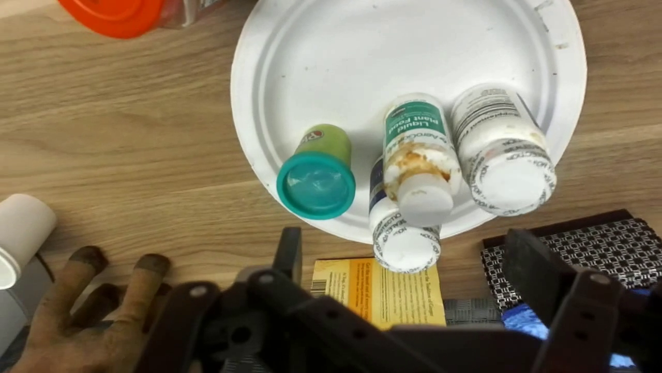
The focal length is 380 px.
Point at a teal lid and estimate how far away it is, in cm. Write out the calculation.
Pixel: (317, 185)
Edge pixels: (277, 185), (355, 185)
Size in the image = 355 - 277 = 78 px
True size ~ 5.0 cm
Depth = focal length * true size / size in the image = 380 * 5.0 / 78 = 24.4 cm
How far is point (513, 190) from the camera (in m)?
0.19
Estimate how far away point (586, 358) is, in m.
0.08
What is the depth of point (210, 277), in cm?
39.5
